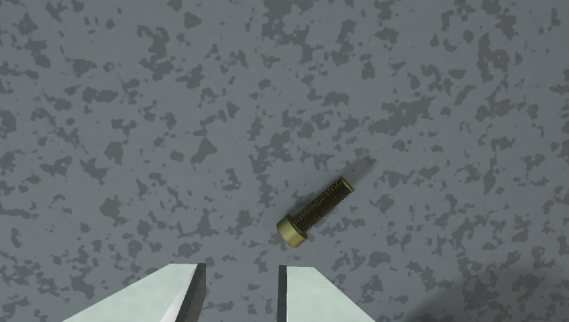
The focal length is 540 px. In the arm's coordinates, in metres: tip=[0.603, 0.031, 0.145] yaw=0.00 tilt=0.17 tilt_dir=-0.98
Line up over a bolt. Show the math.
Bolt: at (312, 213)
Going straight down, the gripper lands at: (238, 108)
Offset right in the picture ≈ 0.042 m
Offset up in the picture ≈ -0.059 m
Picture right, in the arm's axes = (cos(yaw), sin(yaw)) = (cos(0.00), sin(0.00)) = (1.000, 0.000)
Picture up, in the arm's axes = (-sin(yaw), cos(yaw)) = (0.000, 1.000)
Move = offset right × picture right + offset up × picture up = 0.042 × (1.000, 0.000) + (-0.059) × (0.000, 1.000) = (0.042, -0.059) m
New position = tip + move = (0.603, 0.031) + (0.042, -0.059) = (0.645, -0.028) m
Distance to move = √(0.042² + (-0.059)²) = 0.072 m
Lined up before moving (within 0.02 m)? 0.072 ≥ 0.02, so no
